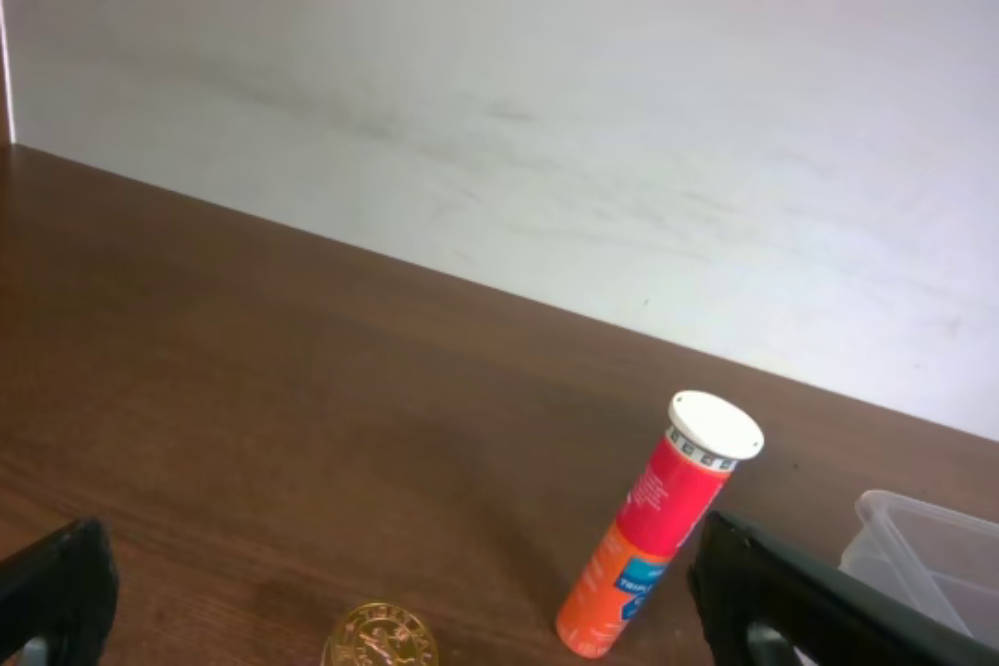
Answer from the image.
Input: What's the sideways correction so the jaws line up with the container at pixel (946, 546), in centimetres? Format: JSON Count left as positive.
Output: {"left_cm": -24.7}
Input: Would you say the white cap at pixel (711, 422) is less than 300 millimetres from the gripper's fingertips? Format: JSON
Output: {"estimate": true}
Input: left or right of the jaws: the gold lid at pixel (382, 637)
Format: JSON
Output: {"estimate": "left"}
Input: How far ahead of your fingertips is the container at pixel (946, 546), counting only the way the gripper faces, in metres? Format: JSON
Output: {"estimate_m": 0.133}
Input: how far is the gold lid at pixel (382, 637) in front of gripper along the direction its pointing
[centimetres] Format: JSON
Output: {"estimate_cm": 10.5}
